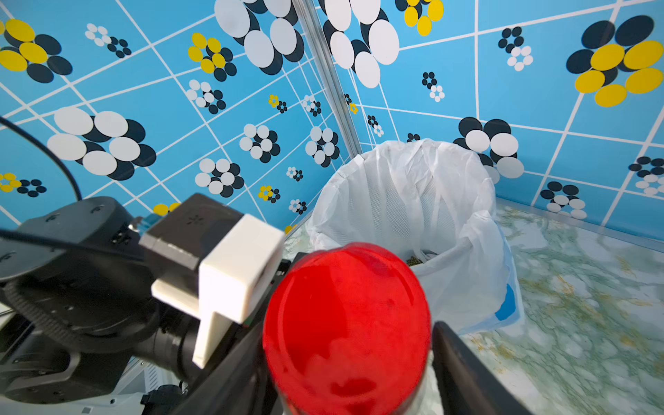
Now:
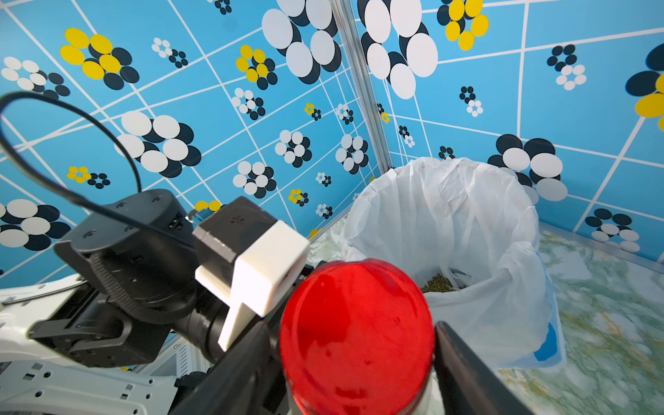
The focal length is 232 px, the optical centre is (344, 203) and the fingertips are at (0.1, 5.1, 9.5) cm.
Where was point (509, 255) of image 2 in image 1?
[469, 225]
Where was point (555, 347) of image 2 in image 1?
[514, 306]
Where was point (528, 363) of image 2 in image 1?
[490, 323]
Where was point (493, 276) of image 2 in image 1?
[456, 246]
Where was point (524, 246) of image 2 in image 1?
[482, 215]
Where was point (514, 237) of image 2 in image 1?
[474, 208]
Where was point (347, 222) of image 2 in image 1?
[315, 209]
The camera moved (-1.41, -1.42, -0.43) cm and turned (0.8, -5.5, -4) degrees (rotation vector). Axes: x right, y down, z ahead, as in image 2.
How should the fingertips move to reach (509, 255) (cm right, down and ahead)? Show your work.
In image 1: (469, 225)
Lens distortion: small, but non-square pixels can throw off triangulation
Estimated depth ≈ 23.1 cm
Right of the camera ≈ 16.4 cm
Down from the camera ≈ 4.9 cm
From the fingertips = (right, down, depth) - fingertips = (16.4, 4.9, 23.1) - (0.1, 5.1, 9.5) = (16.3, -0.2, 13.6) cm
Between the fingers? no
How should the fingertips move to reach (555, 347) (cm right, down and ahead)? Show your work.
In image 1: (514, 306)
Lens distortion: small, but non-square pixels can throw off triangulation
Estimated depth ≈ 20.9 cm
Right of the camera ≈ 19.0 cm
Down from the camera ≈ 12.2 cm
From the fingertips = (right, down, depth) - fingertips = (19.0, 12.2, 20.9) - (0.1, 5.1, 9.5) = (18.9, 7.1, 11.4) cm
Between the fingers? no
